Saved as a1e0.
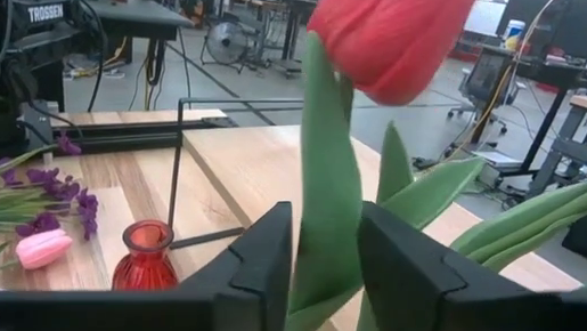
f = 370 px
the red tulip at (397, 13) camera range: 0.08 m
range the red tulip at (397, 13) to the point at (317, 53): 0.02 m
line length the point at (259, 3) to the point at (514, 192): 3.50 m
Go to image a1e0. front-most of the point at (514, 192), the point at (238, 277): The point at (238, 277)
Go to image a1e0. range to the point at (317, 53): 0.09 m
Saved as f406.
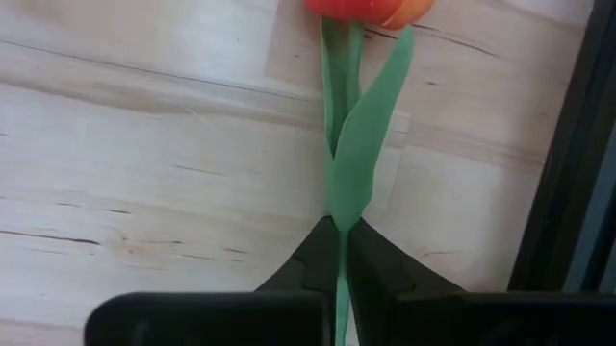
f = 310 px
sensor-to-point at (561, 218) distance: 0.10 m
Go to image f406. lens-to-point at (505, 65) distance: 0.10 m
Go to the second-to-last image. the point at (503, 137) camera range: 3.57 m
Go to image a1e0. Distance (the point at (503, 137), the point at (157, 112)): 3.65 m
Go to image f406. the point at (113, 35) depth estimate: 0.09 m
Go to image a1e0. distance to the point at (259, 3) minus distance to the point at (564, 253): 2.31 m
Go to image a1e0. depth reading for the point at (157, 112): 0.75 m
